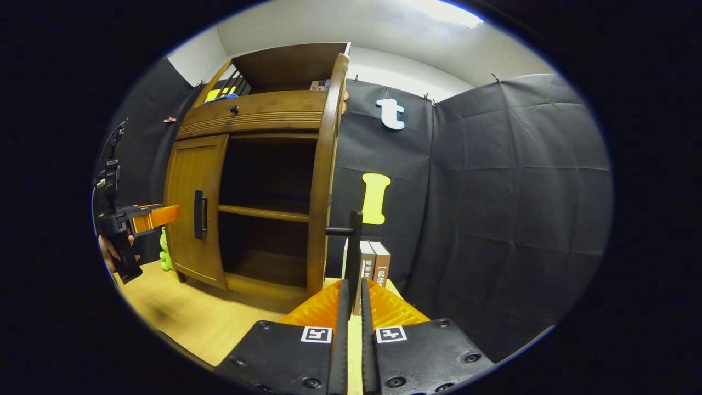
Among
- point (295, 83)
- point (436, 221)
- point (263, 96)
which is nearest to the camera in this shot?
point (263, 96)

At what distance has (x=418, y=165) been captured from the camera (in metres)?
1.033

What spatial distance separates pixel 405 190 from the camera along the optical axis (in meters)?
1.033

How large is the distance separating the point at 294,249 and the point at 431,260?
78.1 centimetres

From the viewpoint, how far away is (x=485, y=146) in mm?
640

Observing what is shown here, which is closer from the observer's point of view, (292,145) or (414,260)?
(292,145)

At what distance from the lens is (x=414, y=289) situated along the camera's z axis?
3.300ft

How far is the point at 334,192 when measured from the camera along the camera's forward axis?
991 mm

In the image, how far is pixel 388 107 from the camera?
0.978m

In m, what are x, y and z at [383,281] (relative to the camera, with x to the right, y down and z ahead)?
(0.094, 0.271, 0.472)

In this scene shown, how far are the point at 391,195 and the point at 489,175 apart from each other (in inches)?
22.67

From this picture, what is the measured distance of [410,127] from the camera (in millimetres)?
1015

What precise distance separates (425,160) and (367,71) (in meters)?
0.927

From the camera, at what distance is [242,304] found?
417mm

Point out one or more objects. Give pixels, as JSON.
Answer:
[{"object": "light wooden table", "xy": [192, 312]}]

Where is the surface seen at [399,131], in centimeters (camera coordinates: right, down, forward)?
(30.0, -50.3, 100.8)

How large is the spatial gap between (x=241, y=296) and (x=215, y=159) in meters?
0.534

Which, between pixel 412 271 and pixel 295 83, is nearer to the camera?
pixel 295 83
